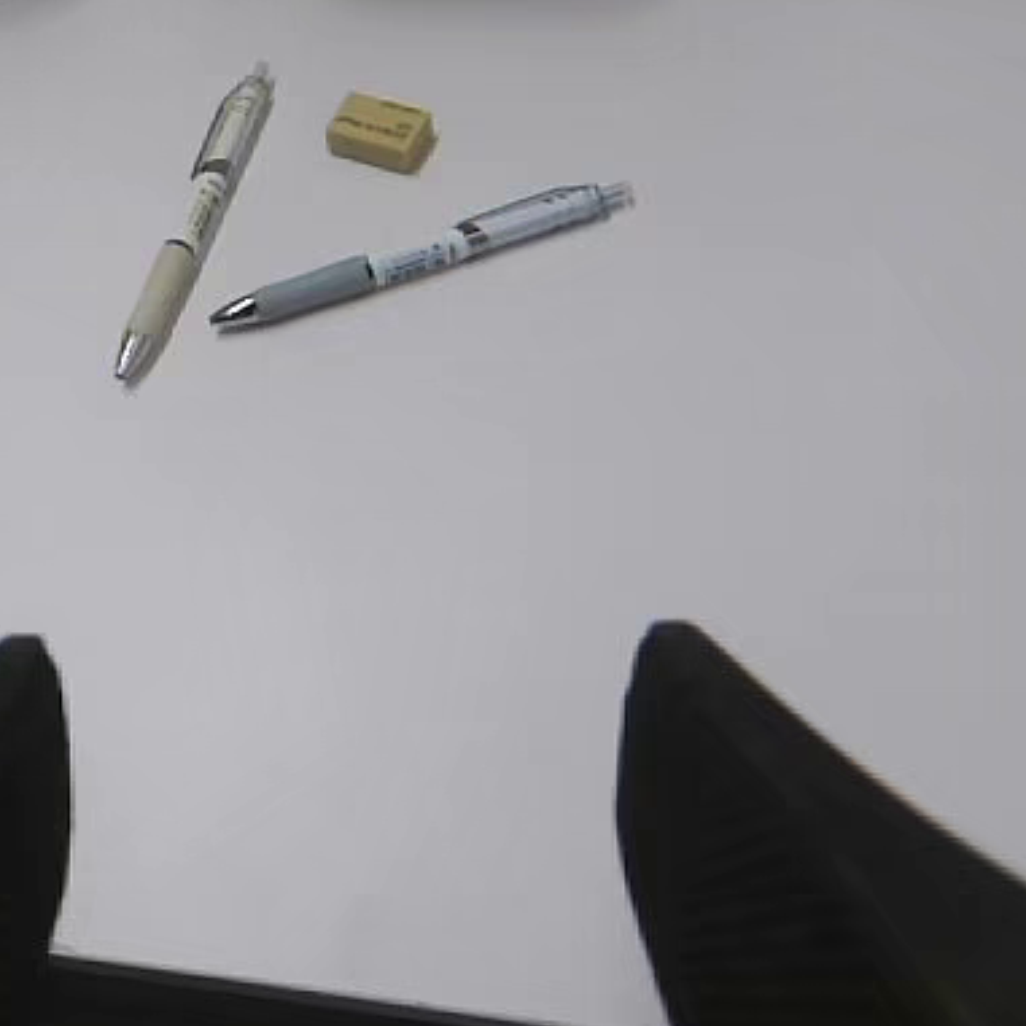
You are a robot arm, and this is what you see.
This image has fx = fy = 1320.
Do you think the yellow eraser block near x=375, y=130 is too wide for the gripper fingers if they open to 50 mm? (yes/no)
no
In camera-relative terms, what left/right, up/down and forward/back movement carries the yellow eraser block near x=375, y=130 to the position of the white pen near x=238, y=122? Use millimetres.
left: 48; up: 6; forward: 15
